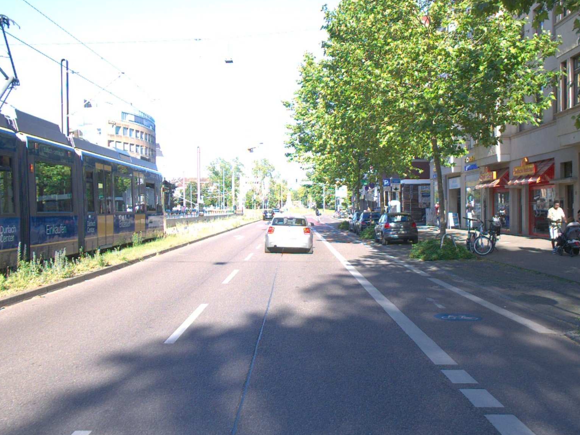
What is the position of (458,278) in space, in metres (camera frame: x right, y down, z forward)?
(4.29, 1.47, 15.40)

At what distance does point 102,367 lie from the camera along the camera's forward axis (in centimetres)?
624

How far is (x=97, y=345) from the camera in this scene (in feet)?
23.7

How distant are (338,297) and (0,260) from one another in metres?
6.60

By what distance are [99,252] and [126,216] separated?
363cm

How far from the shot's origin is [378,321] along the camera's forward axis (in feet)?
29.5

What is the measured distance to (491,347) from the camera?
286 inches

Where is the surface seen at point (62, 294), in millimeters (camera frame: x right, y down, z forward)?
(-4243, 1377, 11512)

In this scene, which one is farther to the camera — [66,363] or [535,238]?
[535,238]

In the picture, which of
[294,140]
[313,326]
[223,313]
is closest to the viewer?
[313,326]

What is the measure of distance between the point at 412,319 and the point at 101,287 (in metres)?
6.69

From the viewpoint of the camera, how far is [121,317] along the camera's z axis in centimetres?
915

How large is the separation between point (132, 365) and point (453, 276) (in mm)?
11210

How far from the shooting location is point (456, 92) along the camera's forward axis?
66.4 ft

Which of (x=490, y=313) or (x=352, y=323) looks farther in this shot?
(x=490, y=313)

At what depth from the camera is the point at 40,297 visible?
35.8 ft

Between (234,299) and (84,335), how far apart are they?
3.74m

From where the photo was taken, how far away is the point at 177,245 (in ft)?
80.1

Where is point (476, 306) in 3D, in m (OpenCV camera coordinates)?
(3.24, 1.48, 10.54)

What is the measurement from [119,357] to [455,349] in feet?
12.6

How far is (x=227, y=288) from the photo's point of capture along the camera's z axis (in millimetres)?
12783

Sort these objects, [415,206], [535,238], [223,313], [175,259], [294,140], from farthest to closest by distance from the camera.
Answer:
[415,206], [294,140], [535,238], [175,259], [223,313]

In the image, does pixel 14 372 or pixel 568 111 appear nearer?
pixel 14 372
